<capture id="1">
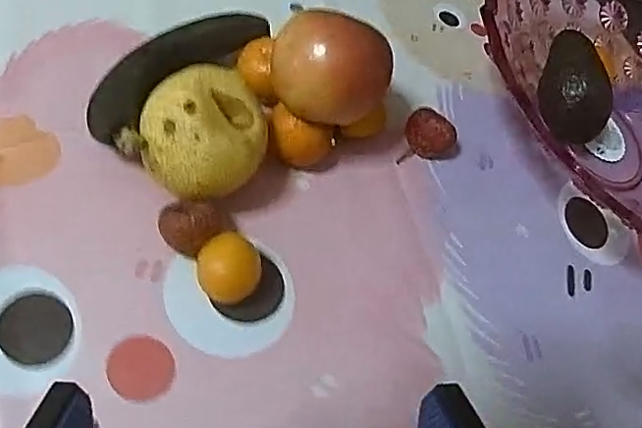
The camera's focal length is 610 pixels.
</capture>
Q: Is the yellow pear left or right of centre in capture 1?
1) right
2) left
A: 2
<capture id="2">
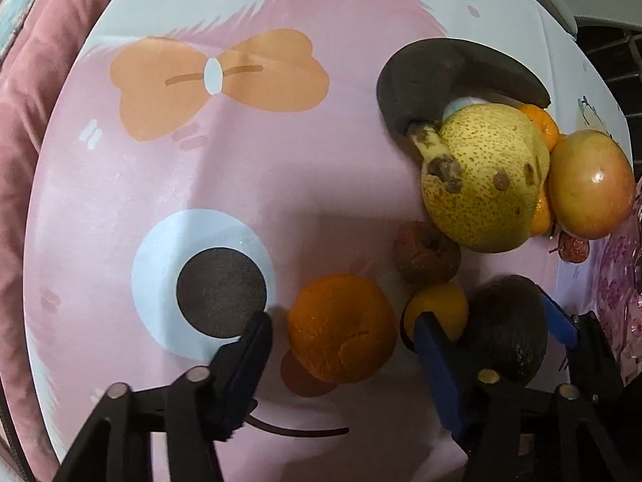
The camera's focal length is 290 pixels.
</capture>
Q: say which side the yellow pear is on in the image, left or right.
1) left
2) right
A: 2
